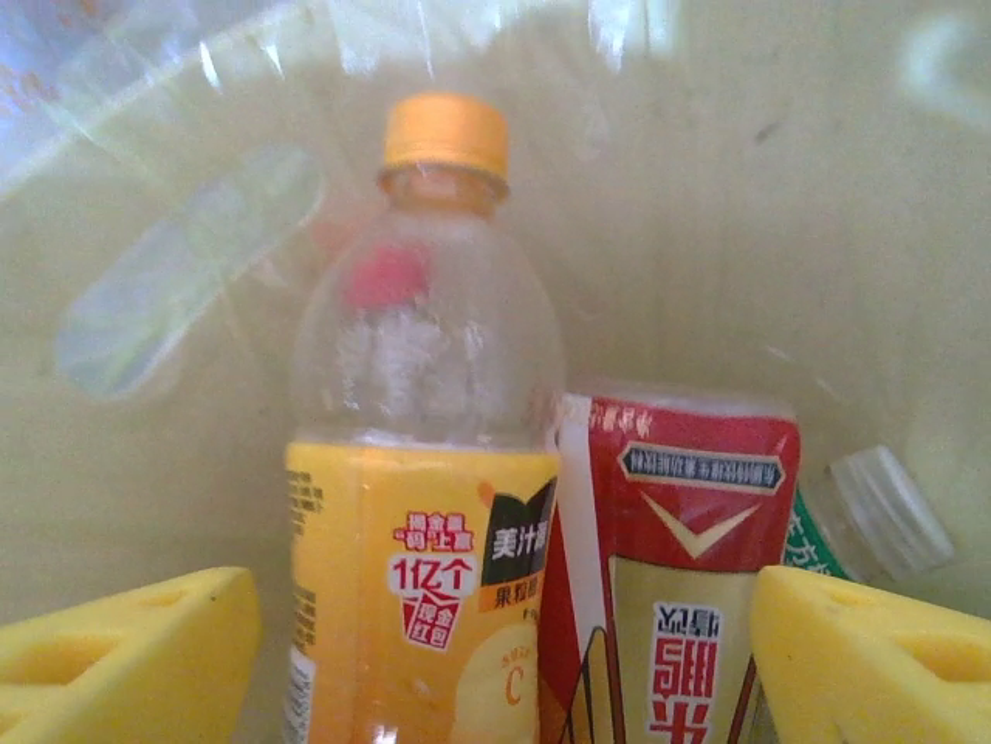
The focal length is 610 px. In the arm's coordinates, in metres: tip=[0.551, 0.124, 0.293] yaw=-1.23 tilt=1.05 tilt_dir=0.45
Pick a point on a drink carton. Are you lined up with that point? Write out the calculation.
Drink carton: at (689, 589)
Spot straight below the gripper: (537, 640)
Error right in the picture ≈ 0.034 m
Error up in the picture ≈ 0.011 m
Picture right, in the arm's axes = (cos(yaw), sin(yaw)) = (cos(-1.23), sin(-1.23)) = (0.334, -0.942)
Picture up, in the arm's axes = (-sin(yaw), cos(yaw)) = (0.942, 0.334)
Move = error right * picture right + error up * picture up = 0.034 * (0.334, -0.942) + 0.011 * (0.942, 0.334) = (0.022, -0.028) m
Goal = tip + move = (0.551, 0.124) + (0.022, -0.028) = (0.573, 0.096) m
Length of the move = sqrt(0.022^2 + (-0.028)^2) = 0.036 m
Lined up (within 0.02 m)? 0.036 >= 0.02, so no
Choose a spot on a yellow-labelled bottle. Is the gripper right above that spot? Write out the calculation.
Yellow-labelled bottle: at (421, 527)
Spot straight below the gripper: (537, 640)
Error right in the picture ≈ -0.017 m
Error up in the picture ≈ 0.016 m
Picture right, in the arm's axes = (cos(yaw), sin(yaw)) = (cos(-1.23), sin(-1.23)) = (0.334, -0.942)
Picture up, in the arm's axes = (-sin(yaw), cos(yaw)) = (0.942, 0.334)
Move = error right * picture right + error up * picture up = -0.017 * (0.334, -0.942) + 0.016 * (0.942, 0.334) = (0.009, 0.021) m
Goal = tip + move = (0.551, 0.124) + (0.009, 0.021) = (0.560, 0.145) m
Length of the move = sqrt(0.009^2 + 0.021^2) = 0.023 m
Lined up (within 0.02 m)? 0.023 >= 0.02, so no
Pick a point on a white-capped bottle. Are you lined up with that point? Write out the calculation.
White-capped bottle: at (883, 512)
Spot straight below the gripper: (537, 640)
Error right in the picture ≈ 0.105 m
Error up in the picture ≈ 0.047 m
Picture right, in the arm's axes = (cos(yaw), sin(yaw)) = (cos(-1.23), sin(-1.23)) = (0.334, -0.942)
Picture up, in the arm's axes = (-sin(yaw), cos(yaw)) = (0.942, 0.334)
Move = error right * picture right + error up * picture up = 0.105 * (0.334, -0.942) + 0.047 * (0.942, 0.334) = (0.079, -0.083) m
Goal = tip + move = (0.551, 0.124) + (0.079, -0.083) = (0.630, 0.041) m
Length of the move = sqrt(0.079^2 + (-0.083)^2) = 0.115 m
Lined up (within 0.02 m)? 0.115 >= 0.02, so no
